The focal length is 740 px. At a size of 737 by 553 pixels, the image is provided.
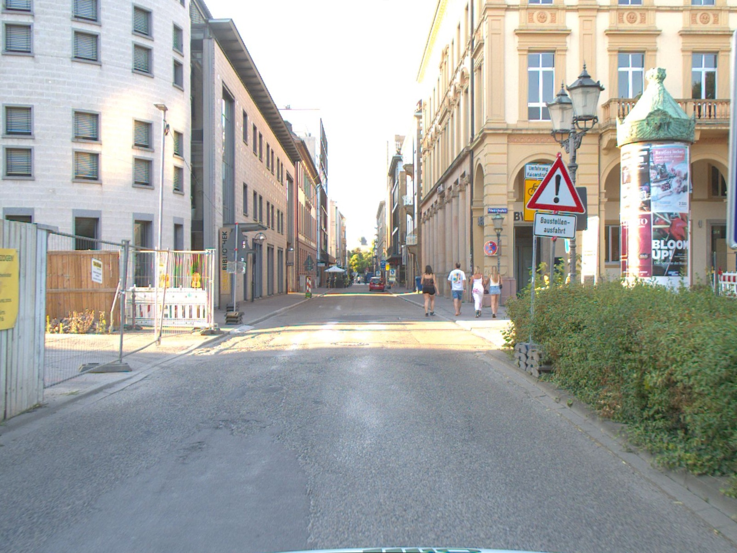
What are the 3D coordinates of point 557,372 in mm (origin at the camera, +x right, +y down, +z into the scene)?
(2538, 1220, 9934)

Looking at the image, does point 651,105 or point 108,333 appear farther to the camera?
point 108,333

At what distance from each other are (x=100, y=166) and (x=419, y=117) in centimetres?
4913

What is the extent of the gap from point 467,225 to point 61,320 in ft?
71.4

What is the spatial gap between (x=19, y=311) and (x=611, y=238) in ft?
105

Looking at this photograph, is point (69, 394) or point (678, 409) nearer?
point (678, 409)

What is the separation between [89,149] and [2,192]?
9.25 feet

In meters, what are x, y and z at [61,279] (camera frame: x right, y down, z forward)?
(-7.93, 0.07, 19.42)

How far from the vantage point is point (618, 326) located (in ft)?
23.3

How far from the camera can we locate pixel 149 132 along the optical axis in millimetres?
25520

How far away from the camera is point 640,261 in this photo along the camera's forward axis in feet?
48.9

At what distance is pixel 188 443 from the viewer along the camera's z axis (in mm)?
6864

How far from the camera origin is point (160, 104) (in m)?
25.8

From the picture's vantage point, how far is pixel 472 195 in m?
35.4

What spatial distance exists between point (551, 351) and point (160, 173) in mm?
19019

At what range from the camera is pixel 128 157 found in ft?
80.7

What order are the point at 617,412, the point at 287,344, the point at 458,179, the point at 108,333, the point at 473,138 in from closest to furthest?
the point at 617,412 < the point at 287,344 < the point at 108,333 < the point at 473,138 < the point at 458,179

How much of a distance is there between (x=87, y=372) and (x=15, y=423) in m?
4.17

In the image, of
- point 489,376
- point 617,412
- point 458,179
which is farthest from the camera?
point 458,179

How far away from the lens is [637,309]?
7.08 m

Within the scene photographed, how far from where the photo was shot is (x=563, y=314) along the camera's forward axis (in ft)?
29.7

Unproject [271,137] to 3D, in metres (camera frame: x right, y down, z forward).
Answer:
(-6.57, -8.99, 50.63)

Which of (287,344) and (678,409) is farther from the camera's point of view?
(287,344)
